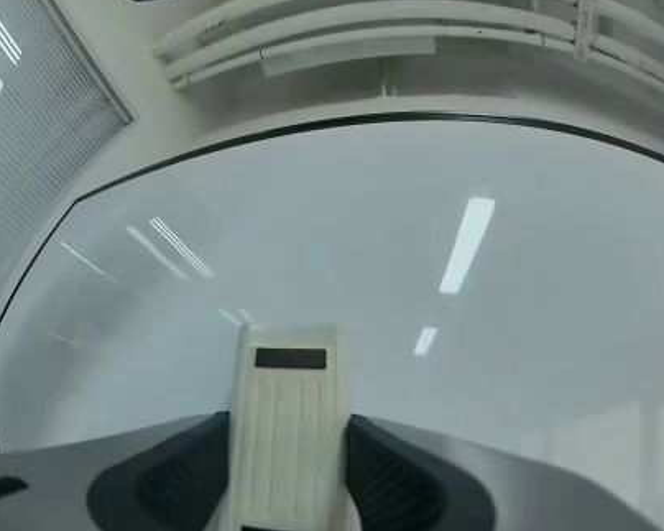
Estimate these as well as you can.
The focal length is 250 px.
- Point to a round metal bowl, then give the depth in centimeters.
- I don't see a round metal bowl.
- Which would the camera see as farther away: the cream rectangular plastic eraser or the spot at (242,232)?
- Of the cream rectangular plastic eraser and the spot at (242,232), the one with the larger depth is the spot at (242,232).
